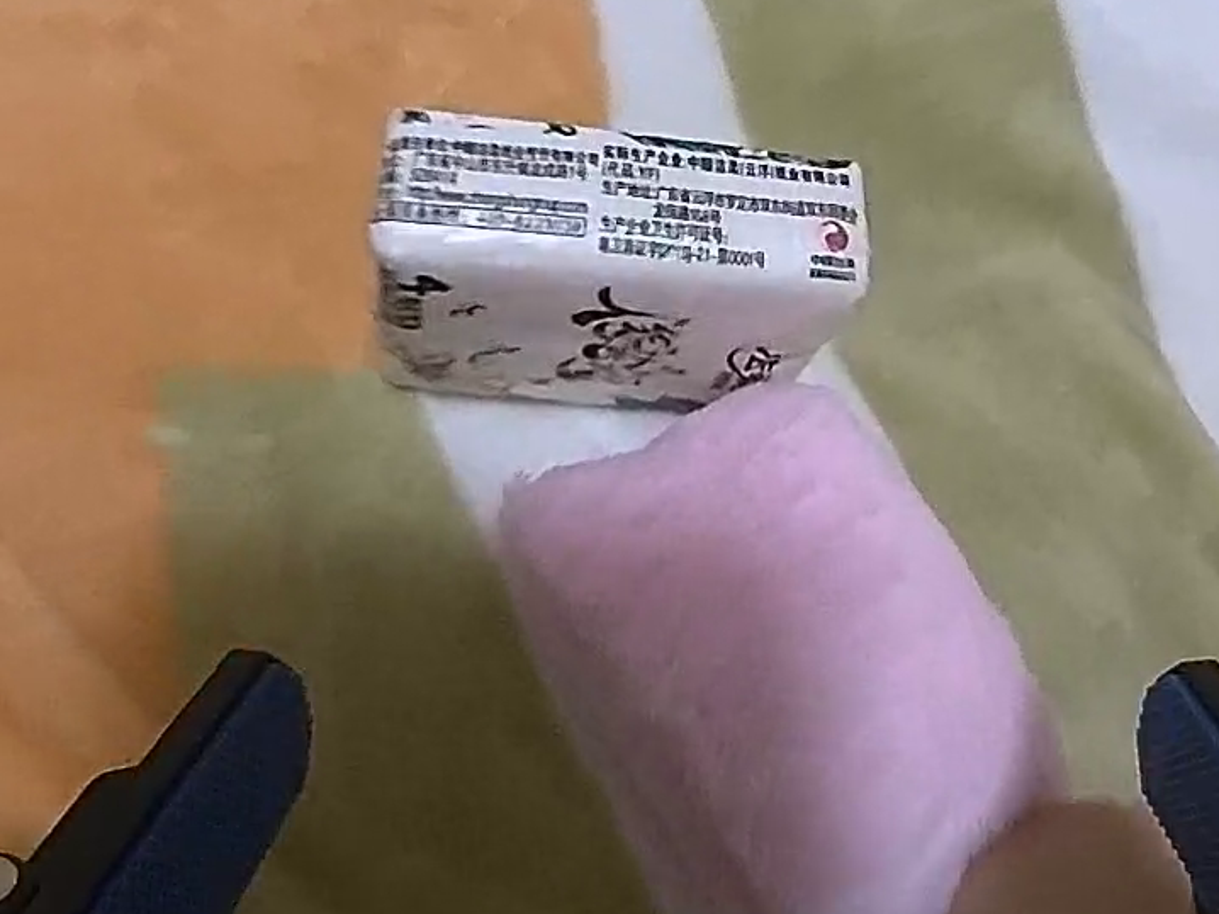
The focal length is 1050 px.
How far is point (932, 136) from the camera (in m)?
0.166
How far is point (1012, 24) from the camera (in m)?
0.174
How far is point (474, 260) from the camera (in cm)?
11.7
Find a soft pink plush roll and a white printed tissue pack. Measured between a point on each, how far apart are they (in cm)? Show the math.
Soft pink plush roll: at (780, 680), depth ≈ 12.2 cm
White printed tissue pack: at (618, 255), depth ≈ 11.9 cm
Offset in the image plane ≈ 5.4 cm
Depth offset = 12.2 - 11.9 = 0.3 cm
Distance = sqrt(offset in the image plane^2 + depth offset^2) = sqrt(5.4^2 + 0.3^2) = 5.4 cm
